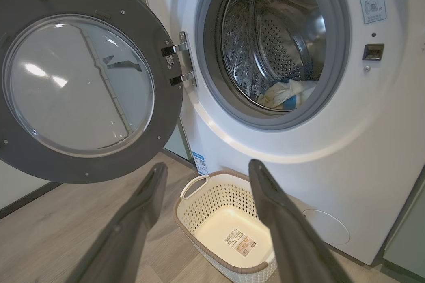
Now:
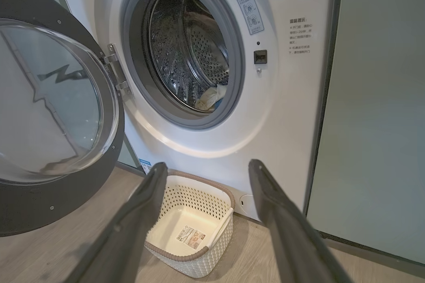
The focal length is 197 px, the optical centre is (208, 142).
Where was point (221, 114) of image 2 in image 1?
[302, 116]
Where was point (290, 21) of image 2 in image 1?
out of view
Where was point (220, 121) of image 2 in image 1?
[298, 122]
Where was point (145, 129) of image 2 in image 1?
[205, 123]
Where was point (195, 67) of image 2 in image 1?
[260, 59]
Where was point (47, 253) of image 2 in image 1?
[101, 230]
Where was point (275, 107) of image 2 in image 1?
[382, 114]
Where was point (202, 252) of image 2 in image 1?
[261, 267]
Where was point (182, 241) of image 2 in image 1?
[230, 244]
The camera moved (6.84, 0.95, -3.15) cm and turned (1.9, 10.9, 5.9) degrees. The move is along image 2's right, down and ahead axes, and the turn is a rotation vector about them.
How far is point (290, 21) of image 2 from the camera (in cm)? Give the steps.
Same point in image 1: out of view, so can't triangulate
Depth ≈ 25.7 cm
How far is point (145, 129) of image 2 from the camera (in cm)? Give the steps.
Same point in image 1: (205, 123)
Lens distortion: small
With the camera's turn undone = (205, 123) rotated by (-1.9, -10.9, -5.9) degrees = (165, 132)
Parallax in x = 165 - 145 = 20 px
Pixels from centre = 165 - 208 = -43 px
Depth = (focal length · move right - pixels from centre · move ahead) / parallax = (197 · 6.84 - (-43) · (-3.15)) / 20 = (1347.48 - 135.45) / 20 = 1212.03 / 20 = 60.6 cm
